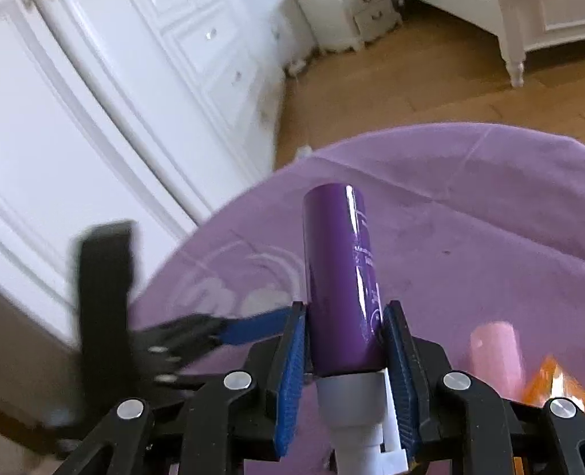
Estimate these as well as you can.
Operator: How far are the point at x=526, y=14 and the purple bottle at pixel x=342, y=282 from each other? Answer in a sentence. (Use "missing" if it's out of view.)
Robot: The distance separating the point at x=526, y=14 and the purple bottle at pixel x=342, y=282 is roughly 152.8 centimetres.
